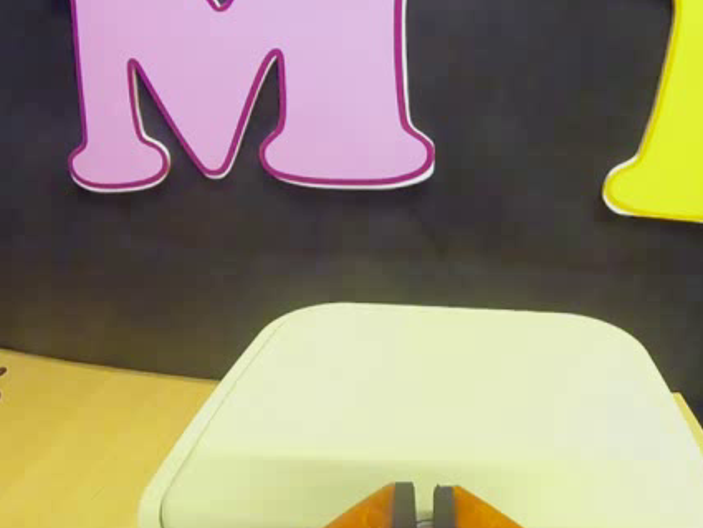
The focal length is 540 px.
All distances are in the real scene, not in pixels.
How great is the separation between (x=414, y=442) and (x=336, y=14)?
0.354 m

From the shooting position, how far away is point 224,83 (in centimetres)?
41.7

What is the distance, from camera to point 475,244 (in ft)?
1.563

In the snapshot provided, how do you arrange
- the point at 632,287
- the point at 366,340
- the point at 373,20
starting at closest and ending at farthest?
the point at 366,340 < the point at 373,20 < the point at 632,287

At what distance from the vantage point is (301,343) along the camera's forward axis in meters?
0.271

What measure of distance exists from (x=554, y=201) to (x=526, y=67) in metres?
0.137

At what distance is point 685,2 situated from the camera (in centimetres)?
30.7

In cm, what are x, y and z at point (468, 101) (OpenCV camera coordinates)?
(9.1, -14.9, 39.9)

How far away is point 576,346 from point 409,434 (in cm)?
11.4

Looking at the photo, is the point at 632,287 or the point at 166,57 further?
the point at 632,287

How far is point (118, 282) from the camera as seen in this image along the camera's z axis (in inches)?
22.66

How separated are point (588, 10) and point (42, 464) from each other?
0.775 metres

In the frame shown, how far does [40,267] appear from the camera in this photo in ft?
1.891

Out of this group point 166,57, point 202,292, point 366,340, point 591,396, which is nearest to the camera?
point 591,396

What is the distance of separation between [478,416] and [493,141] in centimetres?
28.9

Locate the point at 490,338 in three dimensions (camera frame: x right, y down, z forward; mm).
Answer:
(73, 45, 269)

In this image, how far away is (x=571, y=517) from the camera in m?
0.143

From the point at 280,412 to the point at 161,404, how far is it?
51.4 cm

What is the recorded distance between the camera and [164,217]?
0.508 m

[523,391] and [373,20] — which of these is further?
[373,20]

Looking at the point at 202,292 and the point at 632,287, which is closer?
the point at 632,287

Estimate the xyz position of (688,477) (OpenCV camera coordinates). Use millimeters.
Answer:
(121, 89, 149)

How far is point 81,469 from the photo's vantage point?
52.3cm
